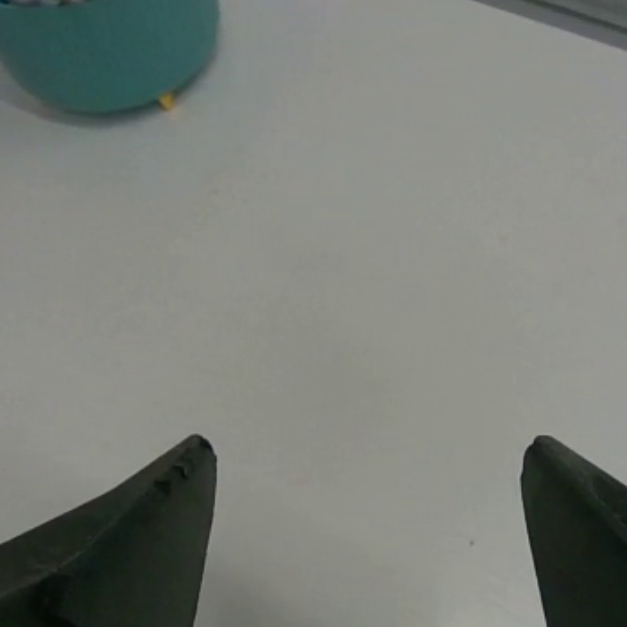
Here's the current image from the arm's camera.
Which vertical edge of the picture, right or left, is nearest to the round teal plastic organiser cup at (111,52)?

left

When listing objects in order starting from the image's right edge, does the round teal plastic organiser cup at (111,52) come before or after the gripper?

after

